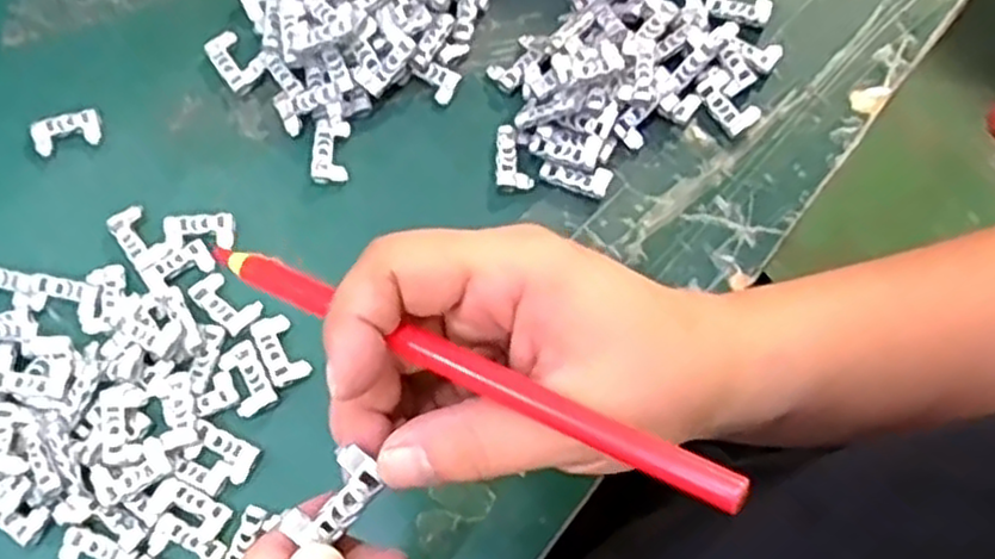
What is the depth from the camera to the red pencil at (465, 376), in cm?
22.3
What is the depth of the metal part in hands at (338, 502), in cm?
22.6
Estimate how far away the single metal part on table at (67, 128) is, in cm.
38.8
